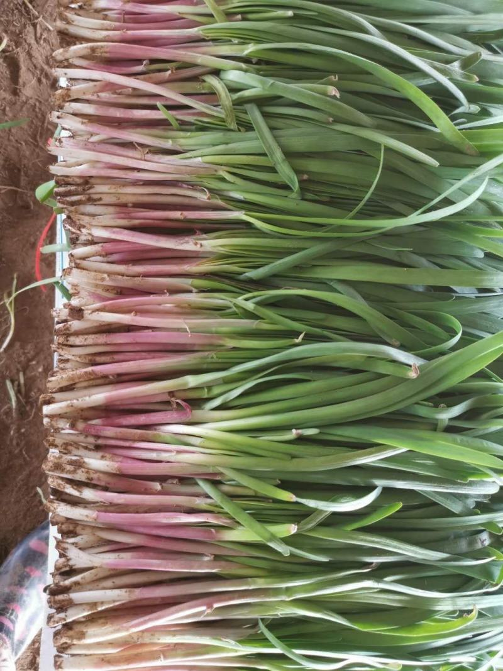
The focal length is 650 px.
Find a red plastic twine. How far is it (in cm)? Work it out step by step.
Position in the image: (39, 249)
Edge pixels: (40, 288), (53, 212)
Span in the image = √((53 - 40)² + (288 - 212)²) = 77 px
Physical span ≈ 4.8 cm
Depth = focal length × physical span / span in the image = 650 × 4.8 / 77 = 40.5 cm
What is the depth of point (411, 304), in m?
0.29
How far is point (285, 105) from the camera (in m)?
0.29
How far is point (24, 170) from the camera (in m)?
0.42
